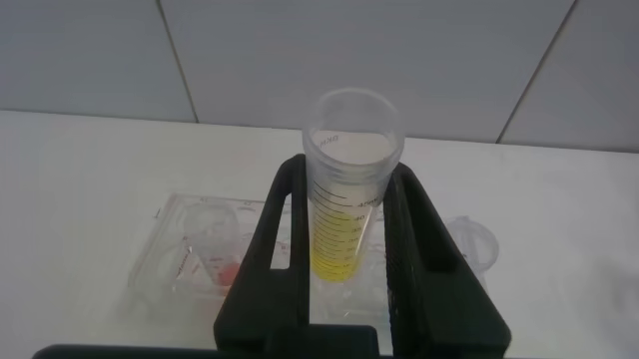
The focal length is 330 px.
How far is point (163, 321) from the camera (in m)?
0.26
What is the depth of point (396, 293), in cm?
9.1
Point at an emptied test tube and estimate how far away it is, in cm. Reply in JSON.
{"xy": [353, 129], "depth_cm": 11.5}
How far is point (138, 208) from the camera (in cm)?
33.9
